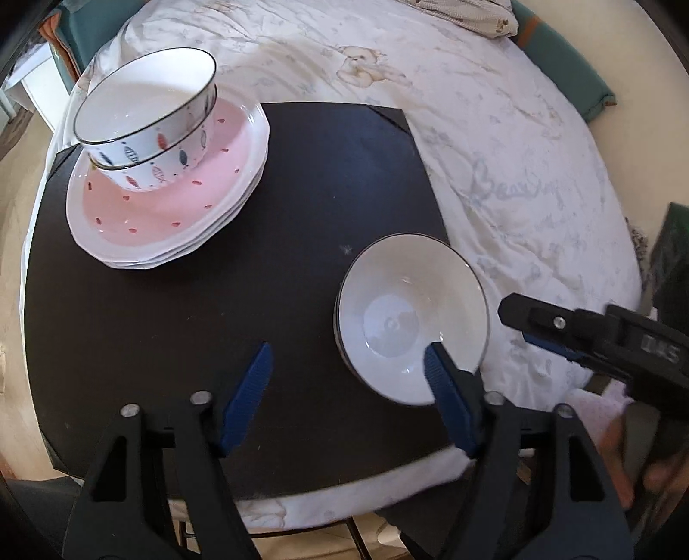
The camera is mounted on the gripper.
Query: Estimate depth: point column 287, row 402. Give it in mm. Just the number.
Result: 185
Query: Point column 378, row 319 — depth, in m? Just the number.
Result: 0.197
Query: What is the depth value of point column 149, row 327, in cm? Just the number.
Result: 17.0
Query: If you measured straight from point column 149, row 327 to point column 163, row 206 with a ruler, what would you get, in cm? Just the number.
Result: 10.0
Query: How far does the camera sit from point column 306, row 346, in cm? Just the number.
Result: 20.0
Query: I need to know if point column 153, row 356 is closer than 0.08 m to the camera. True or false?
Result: False.
